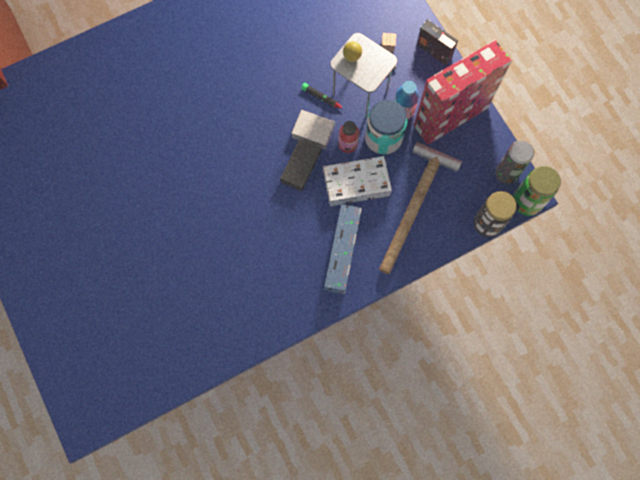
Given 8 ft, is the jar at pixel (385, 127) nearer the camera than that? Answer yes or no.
Yes.
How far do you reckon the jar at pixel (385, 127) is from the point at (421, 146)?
Just about 0.4 ft.
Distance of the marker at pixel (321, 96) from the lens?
Approximately 5.5 ft.
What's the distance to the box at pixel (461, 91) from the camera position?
It's roughly 4.8 ft from the lens.
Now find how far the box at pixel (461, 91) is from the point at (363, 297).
Approximately 1.6 ft.
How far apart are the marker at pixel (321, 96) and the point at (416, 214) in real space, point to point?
Somewhere around 1.2 ft.
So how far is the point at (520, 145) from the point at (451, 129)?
Approximately 0.6 ft.
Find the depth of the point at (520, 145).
Looks like 5.0 ft.
